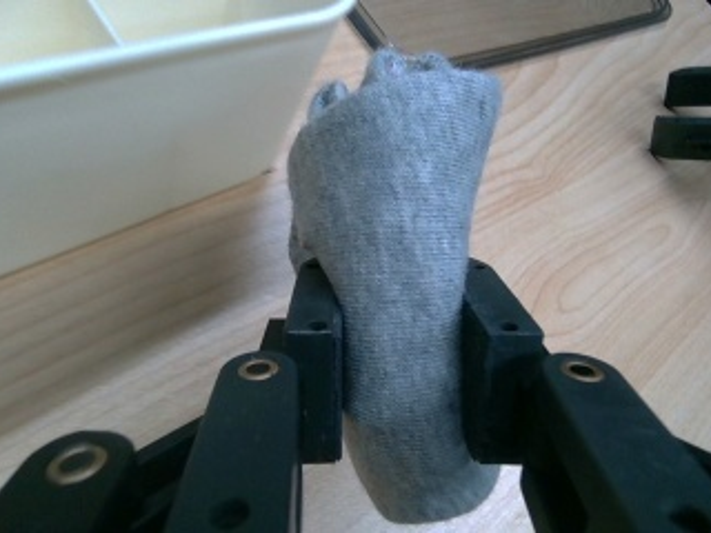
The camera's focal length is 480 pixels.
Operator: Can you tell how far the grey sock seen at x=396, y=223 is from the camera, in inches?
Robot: 3.1 in.
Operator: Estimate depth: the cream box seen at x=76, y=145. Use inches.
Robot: 4.1 in.
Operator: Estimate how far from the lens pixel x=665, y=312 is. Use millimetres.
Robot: 232 mm.
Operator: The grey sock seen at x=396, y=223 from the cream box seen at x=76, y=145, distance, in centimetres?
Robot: 7.4 cm.
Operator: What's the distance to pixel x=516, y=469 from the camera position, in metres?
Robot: 0.168 m.
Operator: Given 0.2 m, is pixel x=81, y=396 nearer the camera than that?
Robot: Yes.
